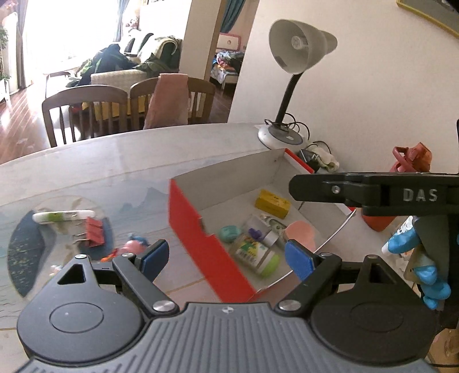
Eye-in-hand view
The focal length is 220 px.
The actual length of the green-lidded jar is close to 7.9 cm.
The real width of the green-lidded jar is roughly 4.2 cm.
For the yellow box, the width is 4.1 cm.
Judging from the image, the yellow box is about 6.9 cm long.
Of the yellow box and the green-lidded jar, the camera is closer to the green-lidded jar.
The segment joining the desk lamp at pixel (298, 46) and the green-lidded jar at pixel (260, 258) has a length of 45.9 cm.
